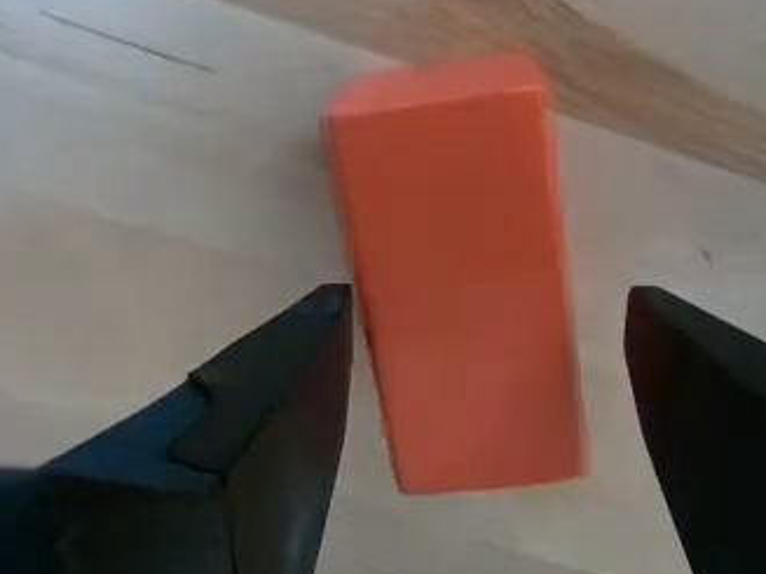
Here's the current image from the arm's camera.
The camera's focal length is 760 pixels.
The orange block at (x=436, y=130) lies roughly 31mm from the fingertips.
